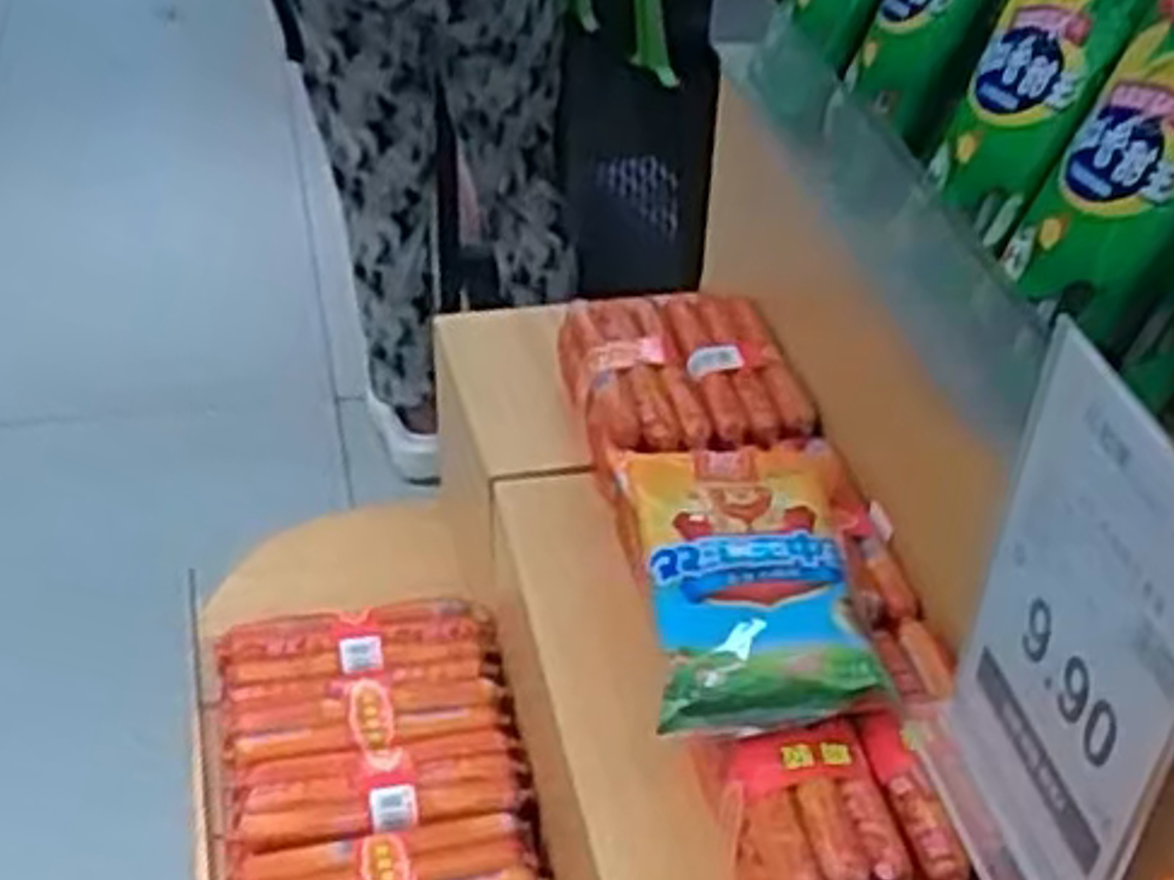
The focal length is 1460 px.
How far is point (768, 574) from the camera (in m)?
0.746
